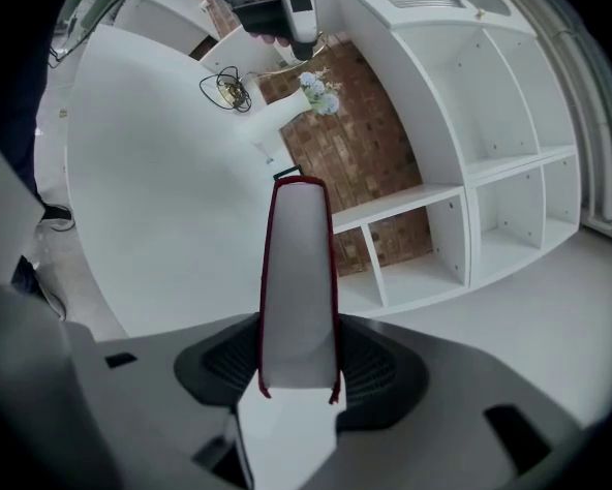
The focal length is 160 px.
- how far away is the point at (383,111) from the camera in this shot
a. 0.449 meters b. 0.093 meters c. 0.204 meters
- a. 0.449 meters
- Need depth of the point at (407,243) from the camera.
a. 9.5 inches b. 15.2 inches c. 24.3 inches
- c. 24.3 inches
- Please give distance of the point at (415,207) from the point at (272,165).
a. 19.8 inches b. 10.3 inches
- a. 19.8 inches
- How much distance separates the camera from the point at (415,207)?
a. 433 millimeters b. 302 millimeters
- b. 302 millimeters
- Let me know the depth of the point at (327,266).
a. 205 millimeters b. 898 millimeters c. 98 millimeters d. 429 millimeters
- c. 98 millimeters
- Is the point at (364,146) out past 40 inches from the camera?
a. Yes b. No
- b. No
